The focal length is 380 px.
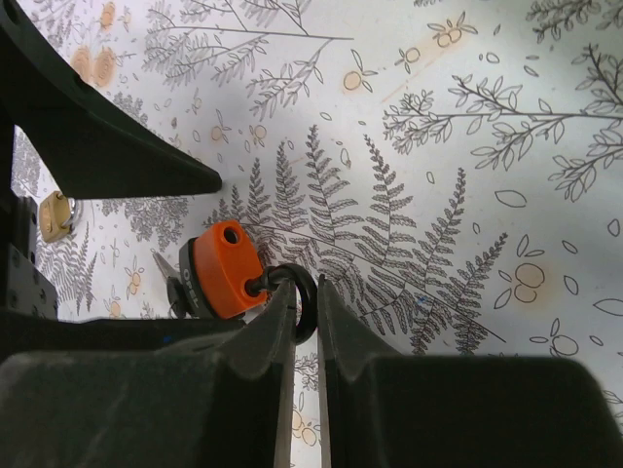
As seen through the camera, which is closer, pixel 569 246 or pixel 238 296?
pixel 569 246

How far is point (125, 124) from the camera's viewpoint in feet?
0.538

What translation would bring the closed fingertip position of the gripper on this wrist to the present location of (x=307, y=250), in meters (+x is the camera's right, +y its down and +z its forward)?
(-0.001, -0.014, 0.032)

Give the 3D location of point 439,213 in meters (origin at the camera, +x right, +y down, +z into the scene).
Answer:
(0.049, -0.010, 0.146)

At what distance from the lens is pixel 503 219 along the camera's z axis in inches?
5.23

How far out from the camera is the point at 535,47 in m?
0.127

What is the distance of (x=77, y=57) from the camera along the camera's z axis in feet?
1.035

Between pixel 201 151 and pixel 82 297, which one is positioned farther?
pixel 82 297

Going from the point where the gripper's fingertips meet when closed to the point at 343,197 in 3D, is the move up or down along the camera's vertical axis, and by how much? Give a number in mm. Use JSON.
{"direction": "up", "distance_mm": 37}

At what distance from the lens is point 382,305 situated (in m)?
0.159

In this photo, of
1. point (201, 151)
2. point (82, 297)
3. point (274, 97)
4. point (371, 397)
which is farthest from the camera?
point (82, 297)

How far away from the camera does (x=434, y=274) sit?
0.146m

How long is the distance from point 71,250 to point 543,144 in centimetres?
34.3

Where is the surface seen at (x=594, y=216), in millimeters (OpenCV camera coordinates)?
(88, -7, 118)

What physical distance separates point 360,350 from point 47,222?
337 mm

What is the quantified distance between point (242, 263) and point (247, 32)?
0.125 m

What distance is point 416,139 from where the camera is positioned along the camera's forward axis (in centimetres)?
15.1

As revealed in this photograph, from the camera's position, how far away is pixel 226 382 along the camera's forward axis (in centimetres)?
4.2

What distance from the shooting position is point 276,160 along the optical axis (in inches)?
7.53

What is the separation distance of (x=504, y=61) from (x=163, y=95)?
0.203 m

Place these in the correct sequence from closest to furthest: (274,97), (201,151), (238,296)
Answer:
(238,296) < (274,97) < (201,151)

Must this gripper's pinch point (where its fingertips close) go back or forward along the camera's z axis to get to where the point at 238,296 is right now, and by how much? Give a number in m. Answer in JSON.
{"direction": "forward", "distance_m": 0.021}

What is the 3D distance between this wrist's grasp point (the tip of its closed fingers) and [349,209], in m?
0.041

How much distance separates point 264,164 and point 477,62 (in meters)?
0.106

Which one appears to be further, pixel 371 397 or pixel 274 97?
pixel 274 97

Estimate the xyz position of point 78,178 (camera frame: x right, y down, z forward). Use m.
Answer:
(-0.110, -0.028, 0.179)
